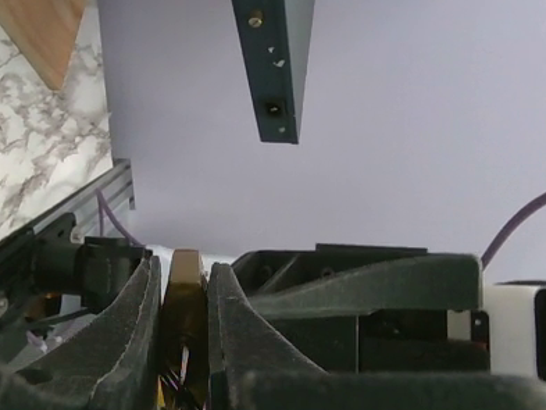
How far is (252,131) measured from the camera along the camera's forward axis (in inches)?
33.61

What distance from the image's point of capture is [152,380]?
0.327ft

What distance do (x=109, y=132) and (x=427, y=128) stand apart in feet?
1.577

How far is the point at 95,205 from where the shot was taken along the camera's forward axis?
2.597 ft

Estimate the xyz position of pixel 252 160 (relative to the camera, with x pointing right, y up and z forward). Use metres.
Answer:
(-0.035, 0.071, 0.872)

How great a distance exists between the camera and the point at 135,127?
0.878 metres

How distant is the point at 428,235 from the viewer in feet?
2.863

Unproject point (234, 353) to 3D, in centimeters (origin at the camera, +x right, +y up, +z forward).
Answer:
(-0.6, -2.3, 8.4)

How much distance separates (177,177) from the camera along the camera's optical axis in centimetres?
90.1

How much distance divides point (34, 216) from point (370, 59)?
505 millimetres

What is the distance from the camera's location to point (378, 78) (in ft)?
2.618

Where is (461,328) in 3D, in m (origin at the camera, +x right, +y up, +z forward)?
(0.076, -0.051, 0.231)

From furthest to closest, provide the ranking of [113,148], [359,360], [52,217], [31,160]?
1. [113,148]
2. [52,217]
3. [31,160]
4. [359,360]

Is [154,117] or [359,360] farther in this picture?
[154,117]

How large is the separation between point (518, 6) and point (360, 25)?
0.658ft

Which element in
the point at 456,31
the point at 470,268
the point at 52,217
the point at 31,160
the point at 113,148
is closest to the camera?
the point at 470,268

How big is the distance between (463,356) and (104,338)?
0.177m

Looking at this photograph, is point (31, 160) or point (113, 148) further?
point (113, 148)

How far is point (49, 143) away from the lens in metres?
0.660

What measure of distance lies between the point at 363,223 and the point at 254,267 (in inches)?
25.43

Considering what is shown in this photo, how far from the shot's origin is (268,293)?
0.211 meters

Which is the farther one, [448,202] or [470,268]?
[448,202]

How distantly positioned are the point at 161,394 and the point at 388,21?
730 mm
